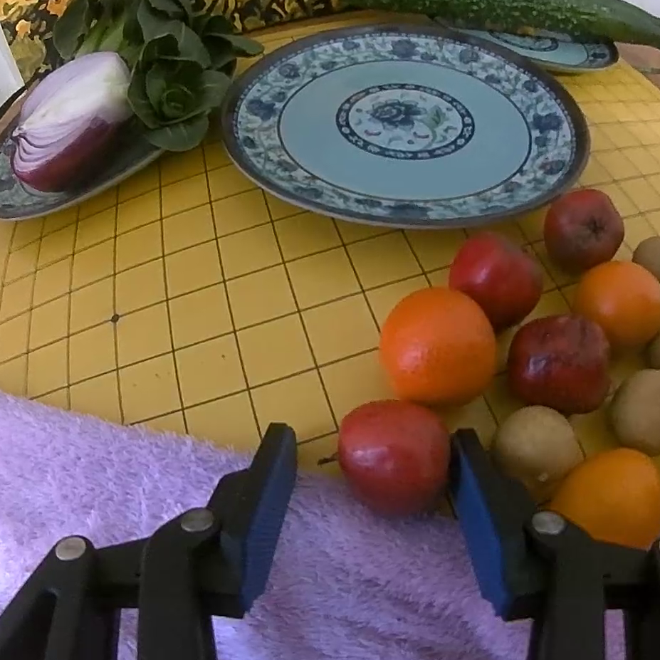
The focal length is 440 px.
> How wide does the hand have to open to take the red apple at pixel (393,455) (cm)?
about 2.7 cm
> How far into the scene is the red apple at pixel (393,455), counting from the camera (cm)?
about 9.9 cm
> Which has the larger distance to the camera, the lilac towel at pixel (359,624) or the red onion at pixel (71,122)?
the red onion
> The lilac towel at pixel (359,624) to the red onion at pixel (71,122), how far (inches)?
about 8.6 in
